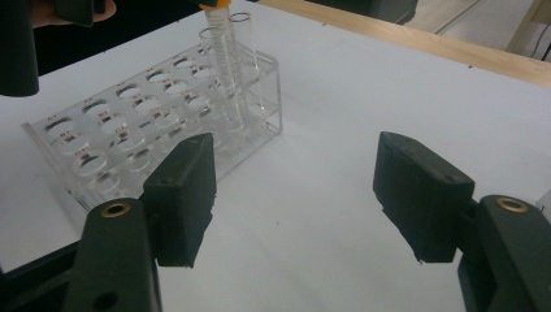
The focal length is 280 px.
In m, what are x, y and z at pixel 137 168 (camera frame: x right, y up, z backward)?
(-0.080, -0.007, -0.164)

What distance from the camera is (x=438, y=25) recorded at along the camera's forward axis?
1.879 metres

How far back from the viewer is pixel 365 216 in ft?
0.649

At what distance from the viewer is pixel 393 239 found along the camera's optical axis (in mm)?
185

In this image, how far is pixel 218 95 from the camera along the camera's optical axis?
0.190 metres

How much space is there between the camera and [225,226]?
0.199 meters

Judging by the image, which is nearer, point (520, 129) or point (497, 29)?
point (520, 129)

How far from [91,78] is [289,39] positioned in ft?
0.839

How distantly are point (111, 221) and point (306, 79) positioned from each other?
281 millimetres

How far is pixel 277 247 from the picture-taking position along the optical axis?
18.6 centimetres

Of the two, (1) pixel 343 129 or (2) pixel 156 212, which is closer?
(2) pixel 156 212

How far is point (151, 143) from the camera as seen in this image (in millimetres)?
163

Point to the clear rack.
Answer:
(130, 142)

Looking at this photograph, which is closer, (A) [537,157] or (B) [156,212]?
(B) [156,212]

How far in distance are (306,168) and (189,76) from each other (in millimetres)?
114

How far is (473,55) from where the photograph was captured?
0.369 metres

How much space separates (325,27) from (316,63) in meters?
0.098

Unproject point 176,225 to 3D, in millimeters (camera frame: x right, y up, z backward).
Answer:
(-25, -18, -72)
